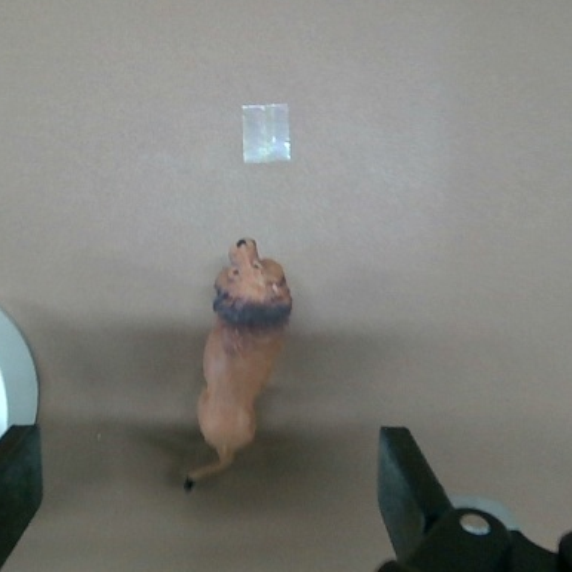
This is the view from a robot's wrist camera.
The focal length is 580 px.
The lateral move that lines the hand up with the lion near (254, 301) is 0.013 m right.
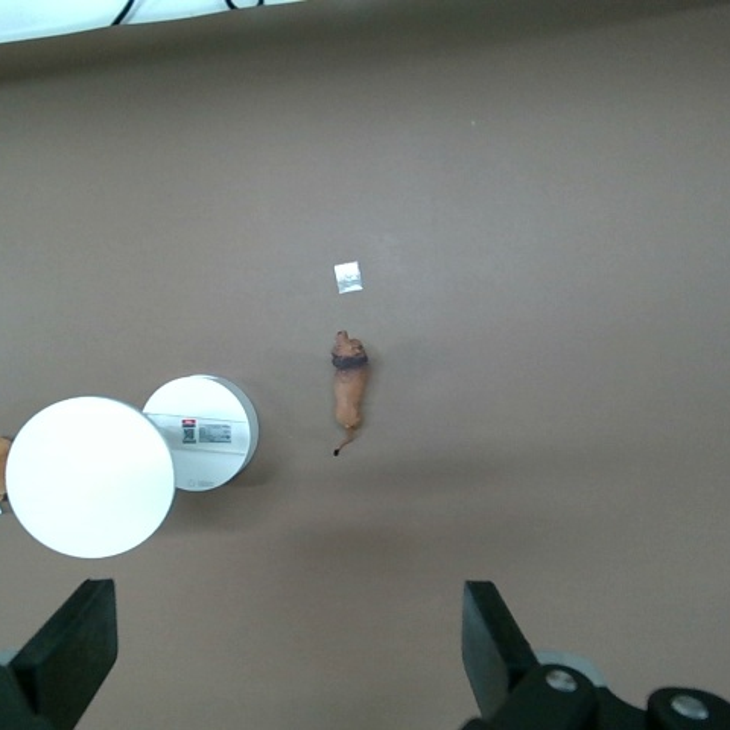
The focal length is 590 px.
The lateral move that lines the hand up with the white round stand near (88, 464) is 0.161 m left.
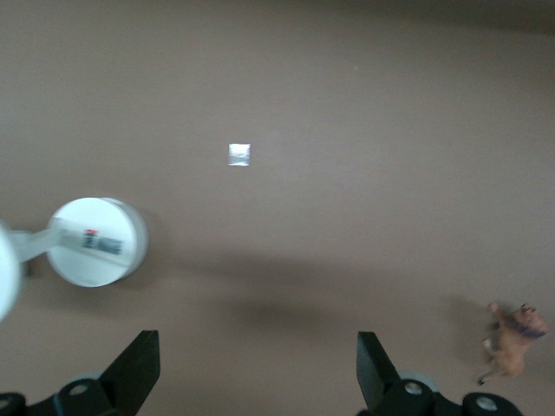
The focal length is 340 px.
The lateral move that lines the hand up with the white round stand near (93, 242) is 0.238 m left.
